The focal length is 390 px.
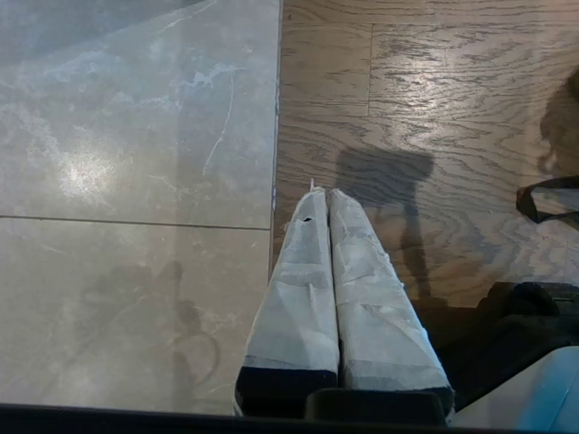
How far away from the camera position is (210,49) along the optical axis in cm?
55.4

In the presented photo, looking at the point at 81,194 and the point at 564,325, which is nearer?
the point at 564,325

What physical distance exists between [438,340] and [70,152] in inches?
24.47

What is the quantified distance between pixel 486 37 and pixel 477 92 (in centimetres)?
7.5

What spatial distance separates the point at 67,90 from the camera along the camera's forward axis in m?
0.56

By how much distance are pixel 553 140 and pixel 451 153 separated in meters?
0.15

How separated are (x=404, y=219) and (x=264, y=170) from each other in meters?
0.22

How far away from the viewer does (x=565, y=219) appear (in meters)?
0.56

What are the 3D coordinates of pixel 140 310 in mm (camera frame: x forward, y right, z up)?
(590, -227, -143)

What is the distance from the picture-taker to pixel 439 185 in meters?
0.56

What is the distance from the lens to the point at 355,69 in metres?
0.55

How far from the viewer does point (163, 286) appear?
58.5 cm

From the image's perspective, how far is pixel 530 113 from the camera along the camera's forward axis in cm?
55.1

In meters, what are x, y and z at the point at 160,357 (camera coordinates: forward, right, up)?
(0.595, -0.199, -0.218)

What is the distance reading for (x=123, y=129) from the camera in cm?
56.6

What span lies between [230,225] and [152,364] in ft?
0.82

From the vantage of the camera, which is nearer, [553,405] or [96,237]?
[553,405]

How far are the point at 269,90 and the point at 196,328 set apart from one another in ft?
1.22

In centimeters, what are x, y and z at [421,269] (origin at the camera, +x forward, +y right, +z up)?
(57.7, 19.9, -7.8)

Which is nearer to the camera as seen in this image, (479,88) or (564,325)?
(564,325)

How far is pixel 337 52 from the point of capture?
21.70 inches

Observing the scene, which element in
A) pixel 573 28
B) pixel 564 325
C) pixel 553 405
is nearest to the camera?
pixel 553 405

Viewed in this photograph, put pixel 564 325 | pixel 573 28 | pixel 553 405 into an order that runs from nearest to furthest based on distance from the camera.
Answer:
pixel 553 405
pixel 564 325
pixel 573 28
